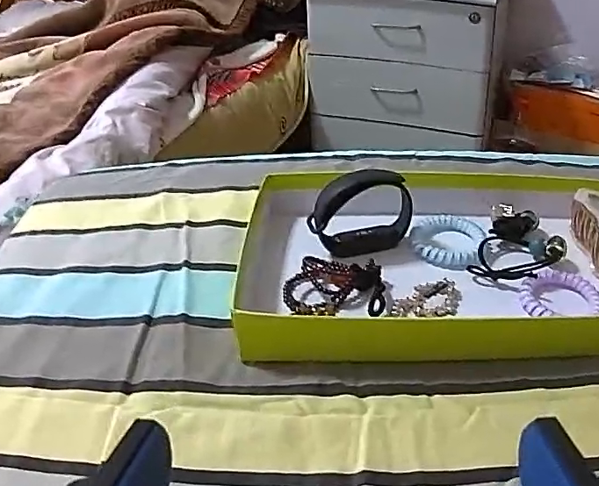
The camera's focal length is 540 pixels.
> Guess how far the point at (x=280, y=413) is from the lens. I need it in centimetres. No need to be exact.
From the lens, the point at (x=280, y=413) is about 25cm away.
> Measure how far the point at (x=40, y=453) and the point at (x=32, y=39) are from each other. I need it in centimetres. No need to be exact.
distance from the point at (x=40, y=453) to the point at (x=32, y=39) is roughly 125cm
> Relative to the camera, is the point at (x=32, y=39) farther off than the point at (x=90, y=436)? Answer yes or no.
yes
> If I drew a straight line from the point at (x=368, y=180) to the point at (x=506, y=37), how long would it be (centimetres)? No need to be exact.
The straight-line distance between the point at (x=368, y=180) and the point at (x=506, y=37) is 126cm.
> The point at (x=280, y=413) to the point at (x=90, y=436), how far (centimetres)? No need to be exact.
Straight-line distance, the point at (x=280, y=413) to the point at (x=90, y=436): 10cm.
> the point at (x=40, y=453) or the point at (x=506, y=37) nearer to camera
In this photo, of the point at (x=40, y=453) and the point at (x=506, y=37), the one closer to the camera is the point at (x=40, y=453).
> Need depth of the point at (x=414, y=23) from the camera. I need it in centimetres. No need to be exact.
Seen from the camera, the point at (x=414, y=23) lies at a depth of 99cm.
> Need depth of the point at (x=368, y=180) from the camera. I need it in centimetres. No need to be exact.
Seen from the camera, the point at (x=368, y=180) lies at a depth of 32cm.
